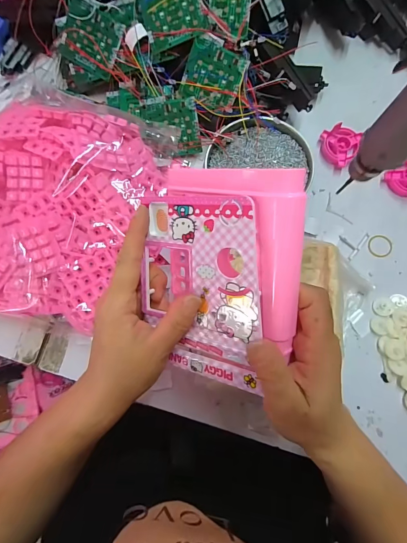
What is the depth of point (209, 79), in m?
0.370
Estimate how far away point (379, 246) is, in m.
0.389
